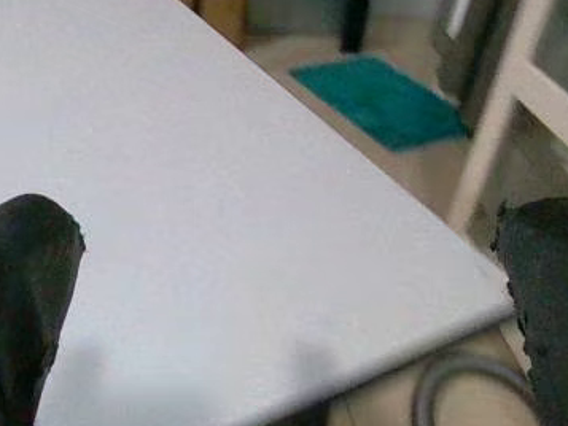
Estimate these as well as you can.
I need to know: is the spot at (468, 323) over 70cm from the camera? no
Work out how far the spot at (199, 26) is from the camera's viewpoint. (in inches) I'd say 19in.
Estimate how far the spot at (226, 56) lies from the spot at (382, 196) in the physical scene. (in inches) ~7in
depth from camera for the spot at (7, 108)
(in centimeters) 37cm, roughly.
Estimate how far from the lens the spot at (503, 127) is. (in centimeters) It's 108cm away.
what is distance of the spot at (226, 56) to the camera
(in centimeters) I'd say 46cm.
